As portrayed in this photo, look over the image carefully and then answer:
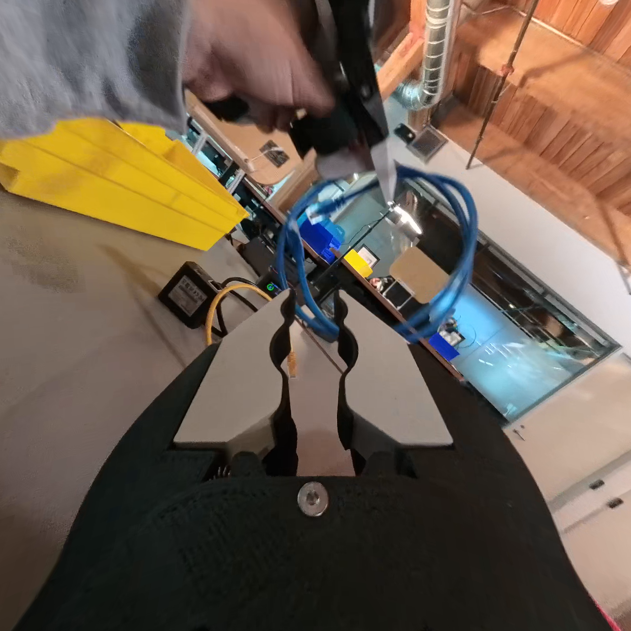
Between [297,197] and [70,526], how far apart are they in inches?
131.06

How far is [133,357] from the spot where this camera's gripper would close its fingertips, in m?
0.155

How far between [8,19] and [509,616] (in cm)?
24.0

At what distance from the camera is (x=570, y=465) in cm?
321.3

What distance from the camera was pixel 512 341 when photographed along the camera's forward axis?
346.6cm

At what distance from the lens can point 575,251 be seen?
3201 mm

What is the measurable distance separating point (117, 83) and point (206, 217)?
253mm

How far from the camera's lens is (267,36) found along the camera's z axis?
0.508 feet

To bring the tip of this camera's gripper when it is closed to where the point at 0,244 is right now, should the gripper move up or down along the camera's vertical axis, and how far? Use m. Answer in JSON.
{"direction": "up", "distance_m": 0.038}

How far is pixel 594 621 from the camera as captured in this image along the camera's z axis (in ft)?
0.131

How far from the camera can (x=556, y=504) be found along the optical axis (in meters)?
3.208

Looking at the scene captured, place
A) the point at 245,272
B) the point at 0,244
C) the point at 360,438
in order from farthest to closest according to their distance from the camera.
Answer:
the point at 245,272 > the point at 0,244 > the point at 360,438

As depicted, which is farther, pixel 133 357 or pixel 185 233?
pixel 185 233

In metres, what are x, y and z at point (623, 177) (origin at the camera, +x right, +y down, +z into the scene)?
(3.139, -1.403, 2.700)

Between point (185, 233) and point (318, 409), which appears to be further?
point (185, 233)

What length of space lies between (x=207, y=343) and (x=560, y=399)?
14.605ft

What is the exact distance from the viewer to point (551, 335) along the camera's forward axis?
10.947 feet

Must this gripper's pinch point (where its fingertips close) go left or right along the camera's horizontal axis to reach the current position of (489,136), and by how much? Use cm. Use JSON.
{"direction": "right", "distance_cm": 227.3}

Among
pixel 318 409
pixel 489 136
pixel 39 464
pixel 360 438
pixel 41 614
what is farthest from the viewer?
pixel 489 136

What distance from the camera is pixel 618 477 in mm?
3016

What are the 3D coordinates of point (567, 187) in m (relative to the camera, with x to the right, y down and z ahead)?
(3.023, -1.530, 3.173)

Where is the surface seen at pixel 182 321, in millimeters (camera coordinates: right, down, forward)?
(-140, 6, 279)

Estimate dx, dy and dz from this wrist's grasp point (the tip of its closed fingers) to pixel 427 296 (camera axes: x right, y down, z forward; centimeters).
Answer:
(70.8, -10.4, 152.6)

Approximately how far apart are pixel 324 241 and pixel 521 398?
337.5cm

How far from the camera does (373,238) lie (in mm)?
4039

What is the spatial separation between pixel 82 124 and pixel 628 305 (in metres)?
4.720

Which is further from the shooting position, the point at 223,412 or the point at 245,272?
the point at 245,272
